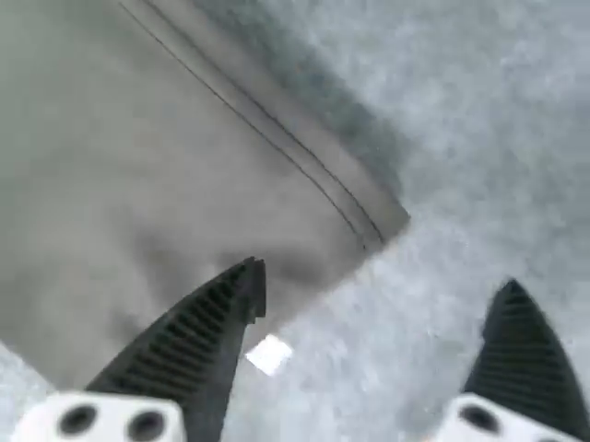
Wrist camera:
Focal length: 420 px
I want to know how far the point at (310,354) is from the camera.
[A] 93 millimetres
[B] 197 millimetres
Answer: B
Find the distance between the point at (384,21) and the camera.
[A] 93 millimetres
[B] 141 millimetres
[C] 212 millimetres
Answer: B
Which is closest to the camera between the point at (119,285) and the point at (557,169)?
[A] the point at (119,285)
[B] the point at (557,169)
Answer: B
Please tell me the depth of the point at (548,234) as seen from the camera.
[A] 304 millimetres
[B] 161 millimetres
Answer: B
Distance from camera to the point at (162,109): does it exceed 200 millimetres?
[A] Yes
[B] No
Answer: B
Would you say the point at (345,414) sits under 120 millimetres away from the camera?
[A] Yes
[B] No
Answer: B
